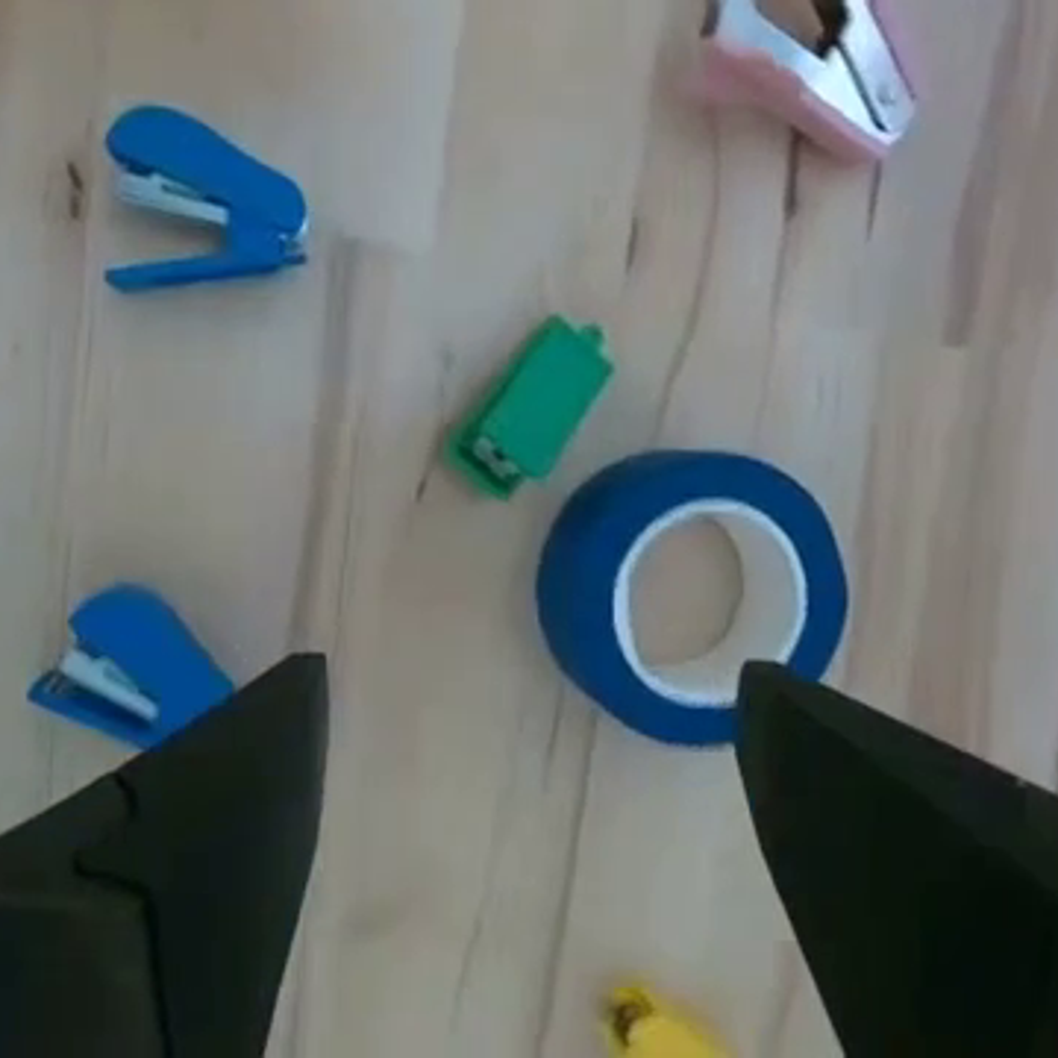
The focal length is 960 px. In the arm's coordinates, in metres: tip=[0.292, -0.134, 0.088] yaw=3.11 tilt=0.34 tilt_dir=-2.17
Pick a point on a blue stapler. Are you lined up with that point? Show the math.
Blue stapler: at (192, 177)
Going straight down, the gripper lands at: (408, 588)
Gap right in the picture: about -0.044 m
Gap up in the picture: about 0.081 m
Picture right, in the arm's axes = (cos(yaw), sin(yaw)) = (cos(3.11), sin(3.11)) = (-1.000, 0.032)
Picture up, in the arm's axes = (-sin(yaw), cos(yaw)) = (-0.032, -1.000)
Move = gap right * picture right + gap up * picture up = -0.044 * (-1.000, 0.032) + 0.081 * (-0.032, -1.000) = (0.041, -0.082) m
New position = tip + move = (0.292, -0.134) + (0.041, -0.082) = (0.333, -0.216) m
Length of the move = sqrt(0.041^2 + (-0.082)^2) = 0.092 m
Lined up (within 0.02 m)? 0.092 >= 0.02, so no
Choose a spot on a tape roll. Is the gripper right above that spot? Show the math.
Tape roll: at (662, 489)
Going straight down, the gripper lands at: (408, 588)
Gap right in the picture: about 0.046 m
Gap up in the picture: about 0.022 m
Picture right, in the arm's axes = (cos(yaw), sin(yaw)) = (cos(3.11), sin(3.11)) = (-1.000, 0.032)
Picture up, in the arm's axes = (-sin(yaw), cos(yaw)) = (-0.032, -1.000)
Move = gap right * picture right + gap up * picture up = 0.046 * (-1.000, 0.032) + 0.022 * (-0.032, -1.000) = (-0.047, -0.021) m
New position = tip + move = (0.292, -0.134) + (-0.047, -0.021) = (0.245, -0.155) m
Length of the move = sqrt((-0.047)^2 + (-0.021)^2) = 0.051 m
Lined up (within 0.02 m)? 0.051 >= 0.02, so no
